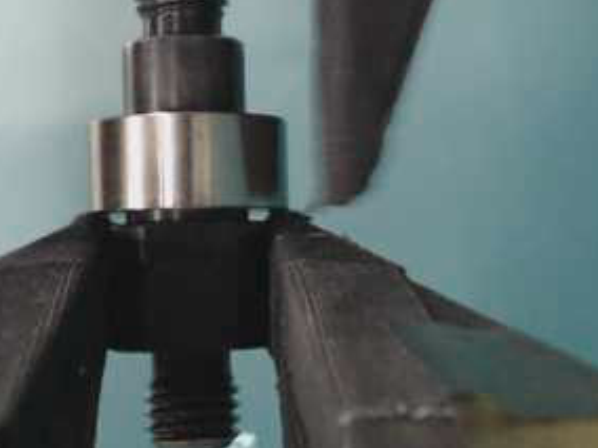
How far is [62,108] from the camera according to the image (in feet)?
1.080

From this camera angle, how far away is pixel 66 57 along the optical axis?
33.6 centimetres

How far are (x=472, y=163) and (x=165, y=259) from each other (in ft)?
0.561

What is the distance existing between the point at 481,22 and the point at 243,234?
18.9cm

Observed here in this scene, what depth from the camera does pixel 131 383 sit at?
0.986 ft

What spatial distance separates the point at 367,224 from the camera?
12.24 inches

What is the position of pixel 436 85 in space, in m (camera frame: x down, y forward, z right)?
(-0.033, 0.326, 0.032)

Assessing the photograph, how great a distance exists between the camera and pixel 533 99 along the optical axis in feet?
1.058

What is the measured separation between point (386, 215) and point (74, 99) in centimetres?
8.1

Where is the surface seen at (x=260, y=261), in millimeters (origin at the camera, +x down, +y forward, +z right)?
(4, 157, -4)

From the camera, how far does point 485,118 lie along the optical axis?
0.322 meters

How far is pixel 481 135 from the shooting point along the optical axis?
0.320 metres

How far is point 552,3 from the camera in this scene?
1.093 feet

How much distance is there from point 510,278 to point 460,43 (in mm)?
62

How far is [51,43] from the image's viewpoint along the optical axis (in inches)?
13.30

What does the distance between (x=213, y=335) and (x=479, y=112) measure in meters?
0.178

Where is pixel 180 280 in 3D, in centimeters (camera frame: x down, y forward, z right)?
(0.6, 15.6, -1.4)
